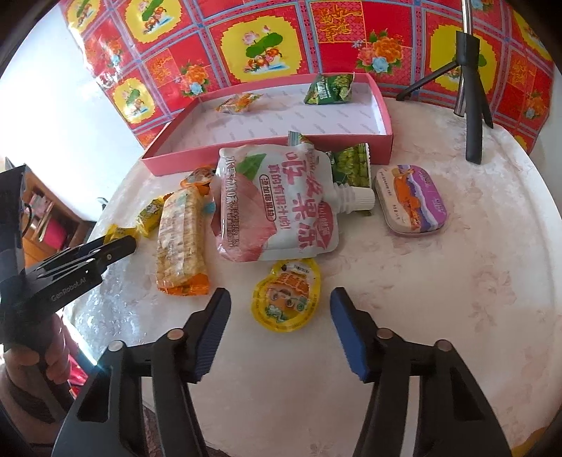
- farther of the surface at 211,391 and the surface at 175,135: The surface at 175,135
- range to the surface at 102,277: 17.6 centimetres
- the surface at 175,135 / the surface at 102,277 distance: 22.0 centimetres
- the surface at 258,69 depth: 24.9 centimetres
